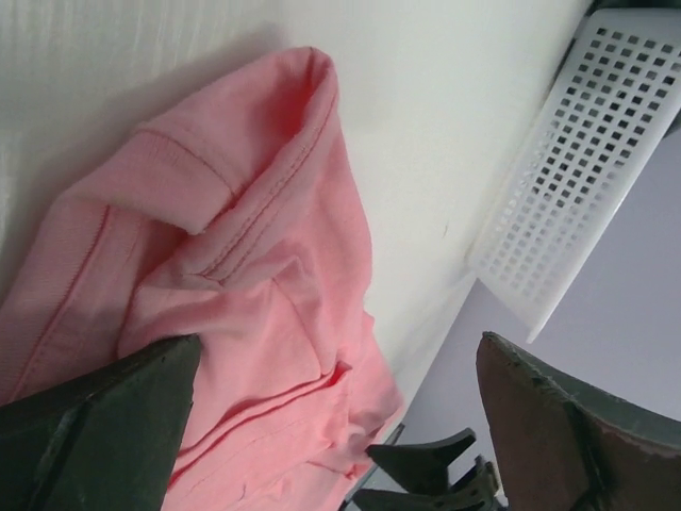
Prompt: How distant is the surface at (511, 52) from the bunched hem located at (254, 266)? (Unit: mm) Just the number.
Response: 229

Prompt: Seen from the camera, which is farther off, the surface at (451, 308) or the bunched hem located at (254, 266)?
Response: surface at (451, 308)

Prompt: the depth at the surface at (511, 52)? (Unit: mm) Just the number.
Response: 272

